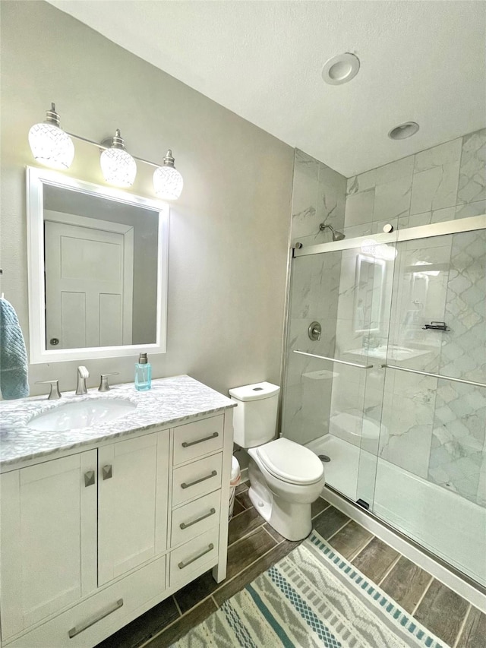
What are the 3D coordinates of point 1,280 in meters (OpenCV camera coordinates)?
(-0.99, -0.18, 1.05)

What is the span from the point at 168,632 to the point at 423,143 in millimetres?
3120

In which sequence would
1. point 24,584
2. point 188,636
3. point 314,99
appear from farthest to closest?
point 314,99 > point 188,636 > point 24,584

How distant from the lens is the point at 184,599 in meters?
1.17

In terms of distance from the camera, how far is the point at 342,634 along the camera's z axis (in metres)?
1.07

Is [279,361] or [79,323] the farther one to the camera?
[279,361]

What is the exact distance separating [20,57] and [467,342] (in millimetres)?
2817

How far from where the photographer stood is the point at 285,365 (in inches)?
84.0

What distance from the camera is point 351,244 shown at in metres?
1.94

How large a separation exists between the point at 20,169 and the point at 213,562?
6.28 ft

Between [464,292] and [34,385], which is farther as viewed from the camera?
[464,292]

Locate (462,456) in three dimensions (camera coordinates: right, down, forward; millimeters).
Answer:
(1545, 932, 1816)

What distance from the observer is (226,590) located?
1210mm

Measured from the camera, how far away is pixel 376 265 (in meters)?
1.96

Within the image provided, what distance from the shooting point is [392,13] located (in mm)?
1061

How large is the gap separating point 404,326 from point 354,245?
76 centimetres

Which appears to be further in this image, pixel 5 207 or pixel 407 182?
pixel 407 182

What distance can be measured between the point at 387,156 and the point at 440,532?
2.62 metres

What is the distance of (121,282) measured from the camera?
4.50ft

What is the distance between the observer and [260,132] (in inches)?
70.0

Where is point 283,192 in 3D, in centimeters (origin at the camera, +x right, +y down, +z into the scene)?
(31, -99, 194)

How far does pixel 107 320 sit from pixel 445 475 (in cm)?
251

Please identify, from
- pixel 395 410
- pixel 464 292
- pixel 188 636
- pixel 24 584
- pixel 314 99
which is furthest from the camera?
pixel 395 410
